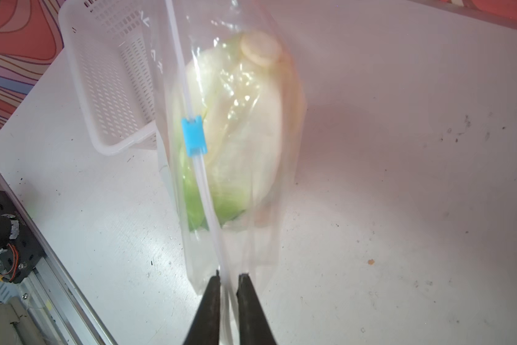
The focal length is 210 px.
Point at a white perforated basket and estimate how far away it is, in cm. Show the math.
Pixel: (103, 26)
Edge pixels: (71, 73), (151, 62)
Size in pixels = sqrt((151 - 71)^2 + (73 - 62)^2) = 81 px
True size ≈ 15.3 cm
Distance from the camera = focal length * true size / size in pixels = 210 * 15.3 / 81 = 39.7 cm
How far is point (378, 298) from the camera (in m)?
0.26
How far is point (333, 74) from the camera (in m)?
0.35
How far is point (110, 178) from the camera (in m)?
0.40
